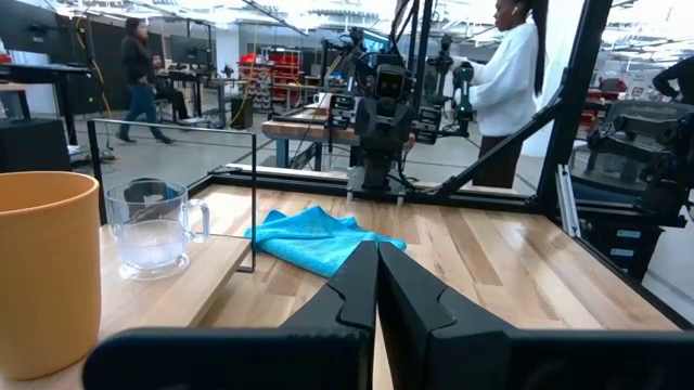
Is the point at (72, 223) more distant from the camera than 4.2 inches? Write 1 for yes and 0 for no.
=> 1
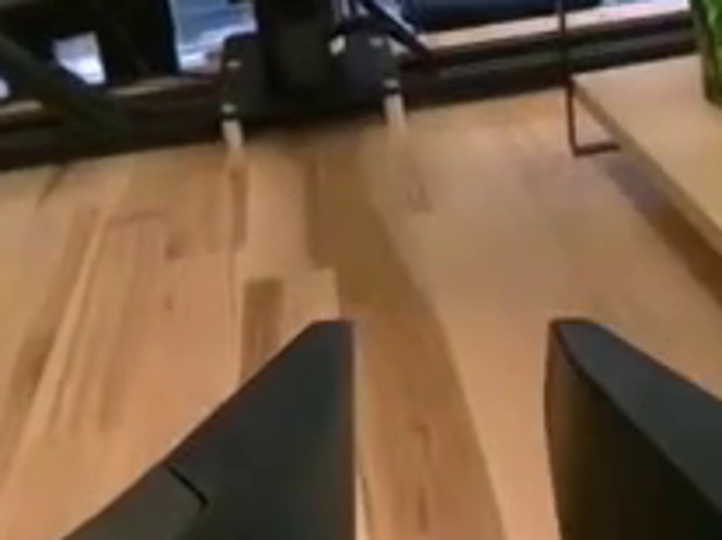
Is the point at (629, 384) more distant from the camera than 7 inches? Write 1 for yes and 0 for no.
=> 0
